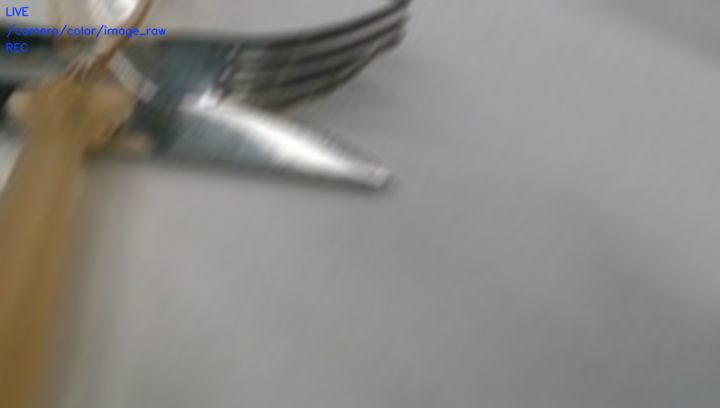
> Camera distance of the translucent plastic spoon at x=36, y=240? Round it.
~14 centimetres.
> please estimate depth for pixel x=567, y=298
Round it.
~15 centimetres.
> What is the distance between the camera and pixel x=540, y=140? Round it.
~17 centimetres.
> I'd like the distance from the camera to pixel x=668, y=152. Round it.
~17 centimetres.
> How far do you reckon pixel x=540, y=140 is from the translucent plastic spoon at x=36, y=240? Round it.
~10 centimetres.
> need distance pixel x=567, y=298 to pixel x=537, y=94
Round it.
~5 centimetres.
